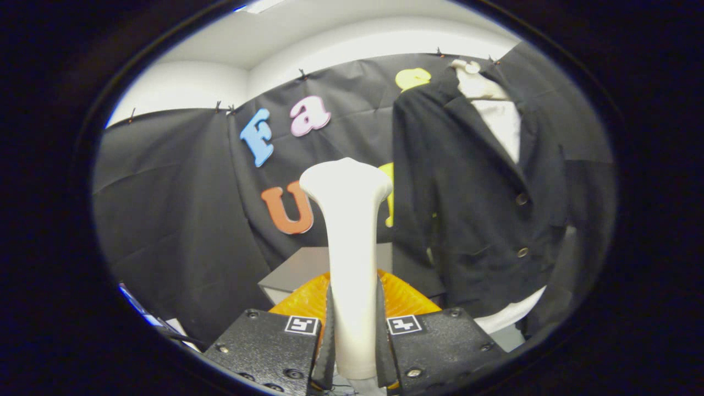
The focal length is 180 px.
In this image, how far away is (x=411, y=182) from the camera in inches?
13.57

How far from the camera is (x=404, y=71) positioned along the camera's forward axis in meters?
0.59

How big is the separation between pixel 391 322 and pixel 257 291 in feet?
3.50

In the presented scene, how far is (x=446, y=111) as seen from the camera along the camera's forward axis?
0.26m

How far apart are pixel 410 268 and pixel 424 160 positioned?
0.26 metres

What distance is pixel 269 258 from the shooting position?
2.977 feet

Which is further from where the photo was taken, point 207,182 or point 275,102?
point 275,102

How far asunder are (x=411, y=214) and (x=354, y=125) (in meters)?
0.55

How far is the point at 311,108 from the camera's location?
706 millimetres

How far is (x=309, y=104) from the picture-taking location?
0.70 meters

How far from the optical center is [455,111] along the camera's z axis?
0.25 metres

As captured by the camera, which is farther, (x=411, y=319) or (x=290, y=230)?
(x=290, y=230)

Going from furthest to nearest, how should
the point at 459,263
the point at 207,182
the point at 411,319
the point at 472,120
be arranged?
the point at 207,182 → the point at 459,263 → the point at 472,120 → the point at 411,319

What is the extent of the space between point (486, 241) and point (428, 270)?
14.5cm

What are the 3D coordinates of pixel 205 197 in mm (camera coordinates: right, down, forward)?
(-718, -15, 608)

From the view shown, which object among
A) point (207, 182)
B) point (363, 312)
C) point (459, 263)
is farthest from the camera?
point (207, 182)

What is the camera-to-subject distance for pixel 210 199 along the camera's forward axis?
63.8 centimetres

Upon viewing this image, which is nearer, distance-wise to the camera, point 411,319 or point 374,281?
point 411,319

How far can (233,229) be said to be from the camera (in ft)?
2.46

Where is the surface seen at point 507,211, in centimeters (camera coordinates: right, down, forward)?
(27.8, 2.4, 23.6)

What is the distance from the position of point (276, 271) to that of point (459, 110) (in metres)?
0.70

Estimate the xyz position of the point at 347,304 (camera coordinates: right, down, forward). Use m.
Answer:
(-0.006, 0.074, 0.092)

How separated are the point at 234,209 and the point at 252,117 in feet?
1.94
